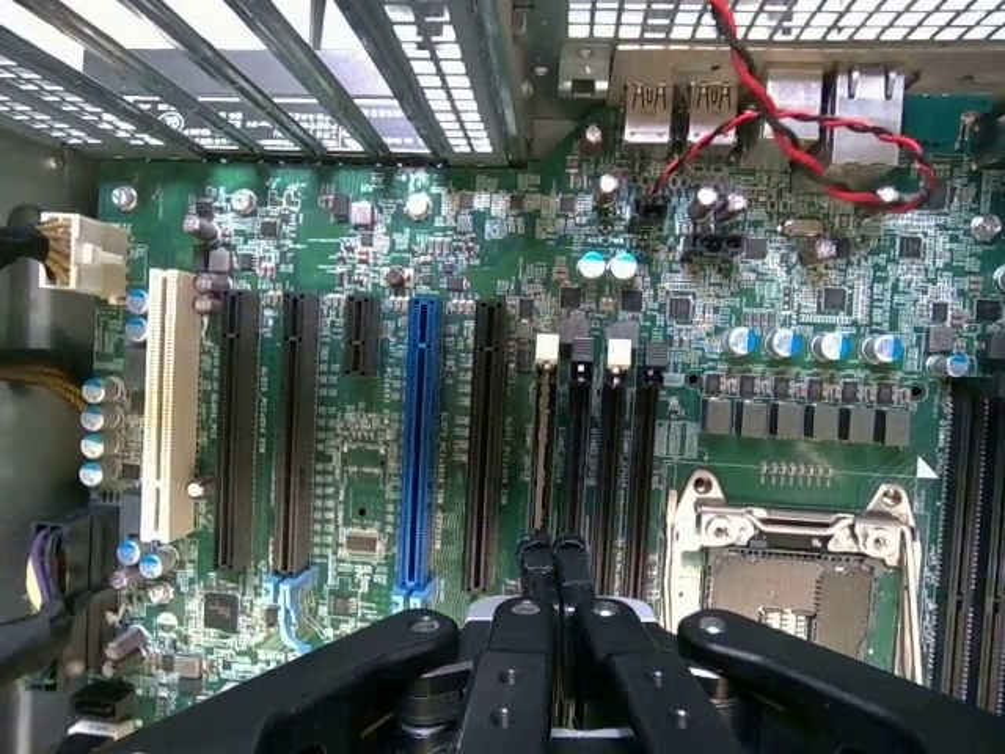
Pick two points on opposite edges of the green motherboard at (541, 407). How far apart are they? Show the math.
Real size ≈ 23.6 cm
Edge pixels: (198, 426), (946, 386)
Size in the image = √((946 - 198)² + (426 - 386)²) = 749 px
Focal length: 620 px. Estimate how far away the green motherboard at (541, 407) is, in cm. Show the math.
Distance = focal length · real size / size in the image = 620 · 23.6 / 749 = 19.5 cm
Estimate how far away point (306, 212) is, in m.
0.20
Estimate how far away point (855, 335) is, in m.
0.19
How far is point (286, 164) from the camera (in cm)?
20.0
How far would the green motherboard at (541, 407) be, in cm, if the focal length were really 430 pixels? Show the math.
Distance = focal length · real size / size in the image = 430 · 23.6 / 749 = 13.5 cm
